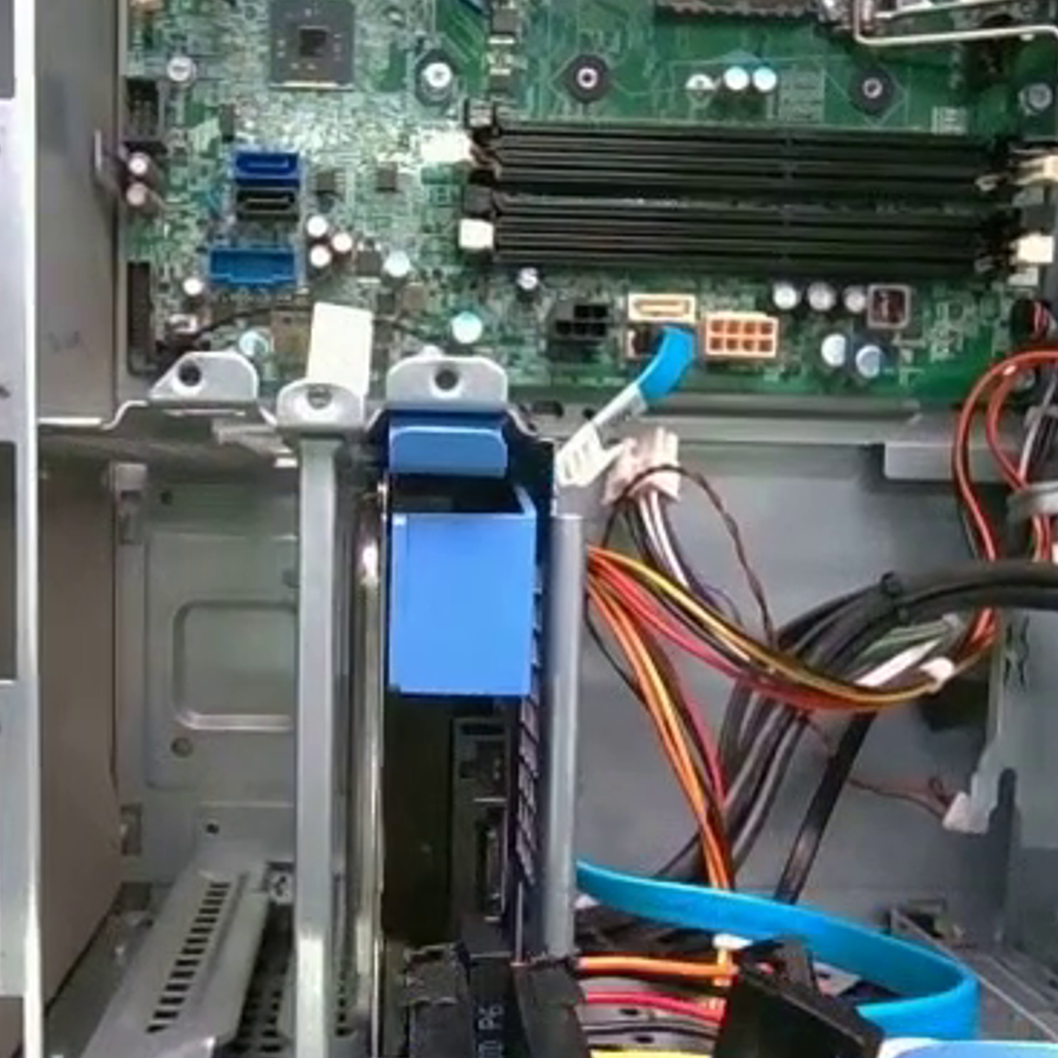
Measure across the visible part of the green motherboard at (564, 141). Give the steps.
True size ~ 22.6 cm
Endpoints: (122, 136), (1022, 148)
Size in the image = sqrt((1022 - 122)**2 + (148 - 136)**2) = 900 px
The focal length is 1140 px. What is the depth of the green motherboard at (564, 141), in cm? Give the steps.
Distance from the camera = focal length * true size / size in the image = 1140 * 22.6 / 900 = 28.6 cm
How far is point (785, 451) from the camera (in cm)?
31.3
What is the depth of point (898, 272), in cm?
29.4
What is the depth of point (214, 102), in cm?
29.2
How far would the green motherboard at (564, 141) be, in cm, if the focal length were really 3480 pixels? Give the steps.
Distance from the camera = focal length * true size / size in the image = 3480 * 22.6 / 900 = 87.4 cm
